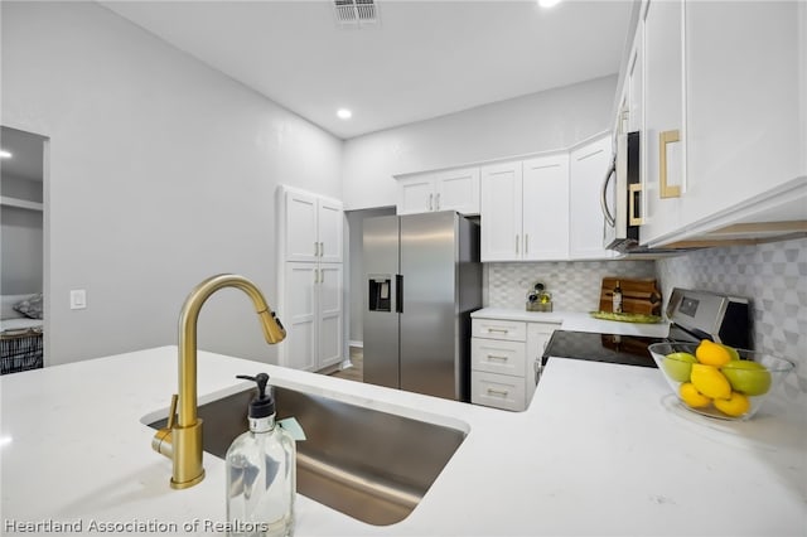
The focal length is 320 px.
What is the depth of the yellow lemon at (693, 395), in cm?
76.5
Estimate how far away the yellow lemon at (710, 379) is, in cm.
72.2
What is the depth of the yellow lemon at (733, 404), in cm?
72.2
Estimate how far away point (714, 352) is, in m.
0.732
